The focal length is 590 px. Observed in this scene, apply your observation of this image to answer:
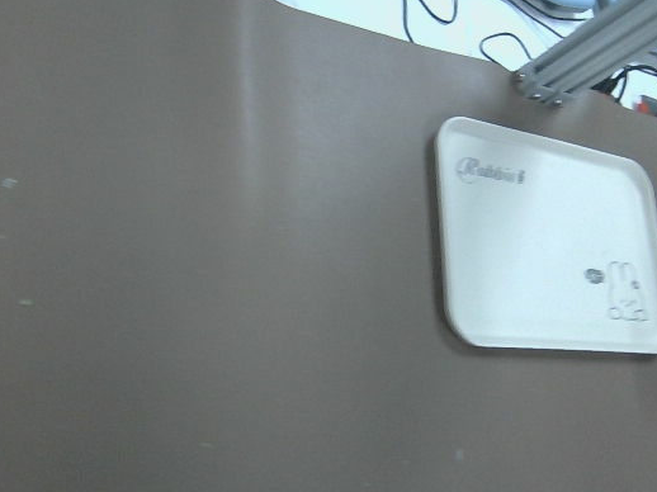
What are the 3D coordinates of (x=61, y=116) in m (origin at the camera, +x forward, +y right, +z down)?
(0.405, -0.184, -0.090)

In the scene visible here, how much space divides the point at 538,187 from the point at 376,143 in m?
0.19

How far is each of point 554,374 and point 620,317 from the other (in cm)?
12.1

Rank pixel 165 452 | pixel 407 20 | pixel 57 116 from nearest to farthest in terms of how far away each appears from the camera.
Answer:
pixel 165 452, pixel 57 116, pixel 407 20

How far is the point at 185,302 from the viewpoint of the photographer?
0.41m

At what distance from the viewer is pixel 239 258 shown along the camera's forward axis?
436mm

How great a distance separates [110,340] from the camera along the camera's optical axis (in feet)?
1.24

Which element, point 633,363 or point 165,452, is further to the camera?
point 633,363

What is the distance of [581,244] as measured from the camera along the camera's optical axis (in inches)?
24.34

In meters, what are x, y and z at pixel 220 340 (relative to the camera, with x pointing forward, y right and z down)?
(0.412, -0.076, 0.066)

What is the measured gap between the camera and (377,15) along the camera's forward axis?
2.398ft

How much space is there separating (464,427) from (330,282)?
0.17 m

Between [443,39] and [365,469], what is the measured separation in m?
0.56

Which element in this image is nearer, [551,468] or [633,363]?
[551,468]

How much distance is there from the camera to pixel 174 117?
44.5cm

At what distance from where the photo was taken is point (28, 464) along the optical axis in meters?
0.34

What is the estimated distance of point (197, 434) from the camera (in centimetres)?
38.6

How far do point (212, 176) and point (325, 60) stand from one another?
0.544 feet

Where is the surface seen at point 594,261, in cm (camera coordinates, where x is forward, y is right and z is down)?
(62.0, 27.7, 1.7)

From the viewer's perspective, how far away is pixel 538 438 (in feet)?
1.70

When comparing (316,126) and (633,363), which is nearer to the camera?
(316,126)

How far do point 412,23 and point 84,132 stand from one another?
1.603ft

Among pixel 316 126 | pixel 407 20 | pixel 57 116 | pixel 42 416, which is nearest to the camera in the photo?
pixel 42 416
